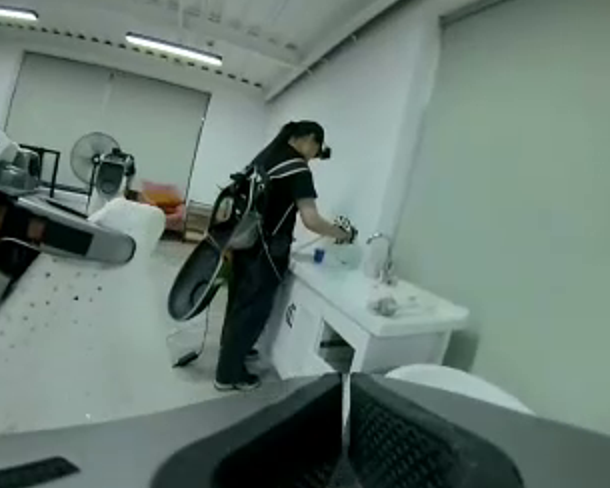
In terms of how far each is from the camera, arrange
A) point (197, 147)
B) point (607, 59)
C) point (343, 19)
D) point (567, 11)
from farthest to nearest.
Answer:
point (197, 147)
point (343, 19)
point (567, 11)
point (607, 59)

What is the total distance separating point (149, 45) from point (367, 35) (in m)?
2.524

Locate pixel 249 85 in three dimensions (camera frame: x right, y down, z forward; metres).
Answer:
(-0.949, -2.513, 4.479)

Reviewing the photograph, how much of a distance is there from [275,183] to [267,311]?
676mm

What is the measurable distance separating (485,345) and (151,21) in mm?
4162

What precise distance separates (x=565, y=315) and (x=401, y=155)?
1278mm

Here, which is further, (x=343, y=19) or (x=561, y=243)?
(x=343, y=19)

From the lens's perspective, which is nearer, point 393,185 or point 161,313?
point 393,185

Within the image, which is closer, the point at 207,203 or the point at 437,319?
the point at 437,319

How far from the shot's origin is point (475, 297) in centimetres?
125.8

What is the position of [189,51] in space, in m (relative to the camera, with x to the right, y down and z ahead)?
(-1.421, -2.216, 3.107)

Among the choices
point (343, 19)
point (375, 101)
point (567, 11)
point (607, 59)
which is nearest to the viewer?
point (607, 59)

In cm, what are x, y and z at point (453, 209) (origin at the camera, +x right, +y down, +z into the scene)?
(77.0, -18.0, 144.7)

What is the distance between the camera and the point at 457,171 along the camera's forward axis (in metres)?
1.450

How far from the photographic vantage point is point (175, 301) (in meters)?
1.577

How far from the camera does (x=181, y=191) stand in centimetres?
456.0

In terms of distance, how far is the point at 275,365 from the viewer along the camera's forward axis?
1668mm

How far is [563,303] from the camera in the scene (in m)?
0.887

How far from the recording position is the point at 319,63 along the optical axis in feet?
10.532

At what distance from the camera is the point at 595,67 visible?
77.6 centimetres

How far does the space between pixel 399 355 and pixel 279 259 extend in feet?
2.501

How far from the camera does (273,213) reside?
58.75 inches

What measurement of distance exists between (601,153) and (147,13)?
411.1cm
